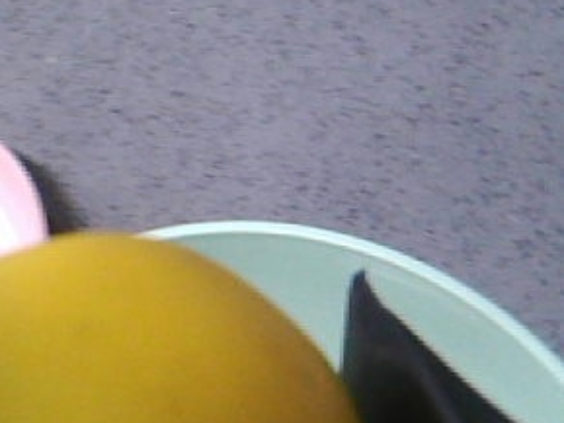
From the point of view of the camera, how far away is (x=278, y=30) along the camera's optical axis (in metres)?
0.427

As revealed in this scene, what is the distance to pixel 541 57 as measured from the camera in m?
0.398

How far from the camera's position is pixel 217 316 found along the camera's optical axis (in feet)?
0.259

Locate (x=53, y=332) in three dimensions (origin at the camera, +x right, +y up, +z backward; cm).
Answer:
(-1.6, -0.9, -6.9)

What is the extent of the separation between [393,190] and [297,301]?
117 mm

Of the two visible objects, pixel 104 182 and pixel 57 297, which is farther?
pixel 104 182

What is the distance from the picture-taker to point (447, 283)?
241 millimetres

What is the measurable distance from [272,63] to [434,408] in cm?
33.9

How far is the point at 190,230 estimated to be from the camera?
0.855 ft

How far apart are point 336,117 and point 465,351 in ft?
0.544

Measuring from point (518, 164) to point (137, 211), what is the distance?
0.145 meters

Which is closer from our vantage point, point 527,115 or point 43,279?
point 43,279

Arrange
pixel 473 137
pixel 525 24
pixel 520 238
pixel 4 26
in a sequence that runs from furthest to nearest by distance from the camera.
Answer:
pixel 4 26, pixel 525 24, pixel 473 137, pixel 520 238

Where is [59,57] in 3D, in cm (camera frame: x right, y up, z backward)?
(-10.4, 7.2, -43.8)

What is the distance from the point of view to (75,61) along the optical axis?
43.5cm

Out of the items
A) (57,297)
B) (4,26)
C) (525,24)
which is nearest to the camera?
(57,297)

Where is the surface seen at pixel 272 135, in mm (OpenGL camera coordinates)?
(-4, 31, -395)

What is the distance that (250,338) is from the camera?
0.080m

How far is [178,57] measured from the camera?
16.80 inches

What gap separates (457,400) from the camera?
0.089 meters

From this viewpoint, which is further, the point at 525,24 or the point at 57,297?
the point at 525,24

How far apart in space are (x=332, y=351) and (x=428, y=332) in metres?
0.035

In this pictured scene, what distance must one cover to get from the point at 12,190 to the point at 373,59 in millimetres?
160
